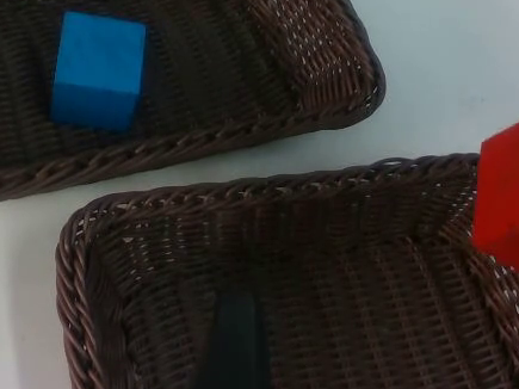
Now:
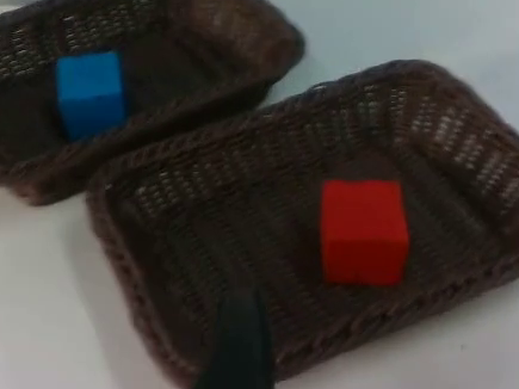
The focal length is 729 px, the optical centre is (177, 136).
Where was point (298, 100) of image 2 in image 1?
[360, 174]
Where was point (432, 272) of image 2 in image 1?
out of view
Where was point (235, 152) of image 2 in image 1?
[261, 220]
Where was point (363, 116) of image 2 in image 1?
[422, 209]
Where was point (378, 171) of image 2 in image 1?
[415, 278]
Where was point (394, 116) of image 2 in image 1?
[455, 215]
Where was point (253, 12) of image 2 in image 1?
[328, 13]
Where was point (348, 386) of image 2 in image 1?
out of view
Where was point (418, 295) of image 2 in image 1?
out of view
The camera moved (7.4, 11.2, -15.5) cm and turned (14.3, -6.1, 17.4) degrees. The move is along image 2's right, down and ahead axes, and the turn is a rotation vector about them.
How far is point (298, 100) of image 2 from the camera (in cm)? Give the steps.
In image 1: (360, 174)
Lens distortion: small
With the camera's turn undone = (360, 174) rotated by (-14.3, 6.1, -17.4) degrees = (485, 290)
Parallax in y = 290 - 100 = 190 px
Pixels from centre = 290 - 136 = 154 px
Depth = (focal length * move down - pixels from centre * move ahead) / parallax = (729 * 11.2 - 154 * (-15.5)) / 190 = (8164.8 - (-2387)) / 190 = 10551.8 / 190 = 55.5 cm
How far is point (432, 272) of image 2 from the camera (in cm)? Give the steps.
In image 1: out of view, so can't triangulate
Estimated depth ≈ 49.4 cm
